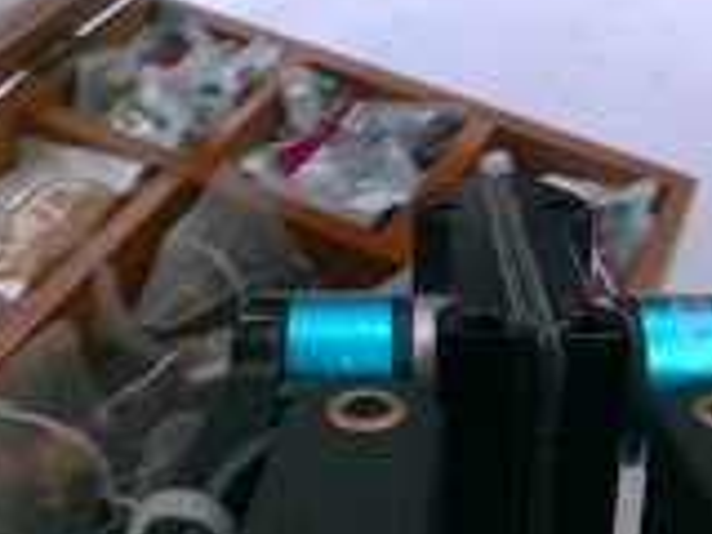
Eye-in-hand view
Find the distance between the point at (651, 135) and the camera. That's 35.9 cm.
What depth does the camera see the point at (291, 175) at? Roughly 26.9 cm from the viewpoint.
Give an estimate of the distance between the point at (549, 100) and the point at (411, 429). That's roughly 31.7 cm.
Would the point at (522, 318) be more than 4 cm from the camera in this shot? yes
